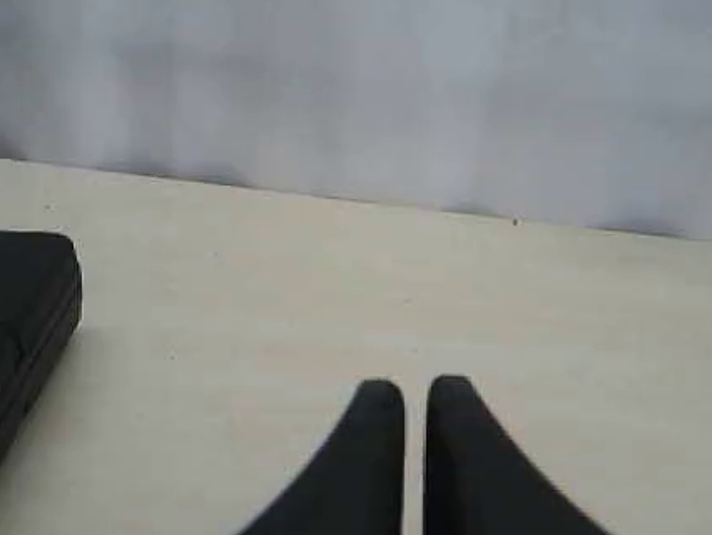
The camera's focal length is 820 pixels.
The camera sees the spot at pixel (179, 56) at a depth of 26.1 inches.
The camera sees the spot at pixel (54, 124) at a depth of 27.8 inches.
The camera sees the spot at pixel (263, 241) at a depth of 25.7 inches.
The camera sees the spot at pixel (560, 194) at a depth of 28.3 inches.
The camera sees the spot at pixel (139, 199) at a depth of 27.3 inches.
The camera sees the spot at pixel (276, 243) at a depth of 25.7 inches.
